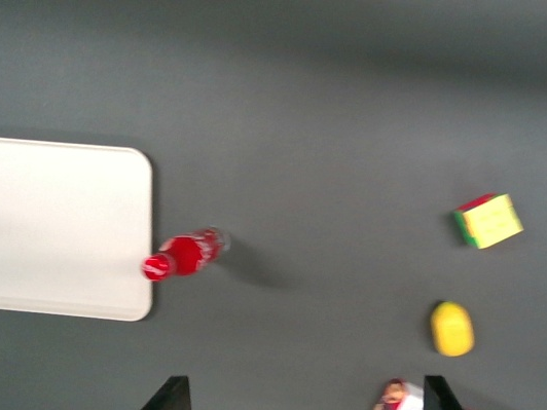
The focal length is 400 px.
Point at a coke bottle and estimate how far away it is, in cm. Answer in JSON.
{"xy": [184, 255], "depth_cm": 45.0}
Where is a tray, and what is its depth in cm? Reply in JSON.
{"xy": [67, 227], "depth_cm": 60.0}
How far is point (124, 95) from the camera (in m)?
0.568
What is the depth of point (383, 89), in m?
0.559
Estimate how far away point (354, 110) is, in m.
0.565
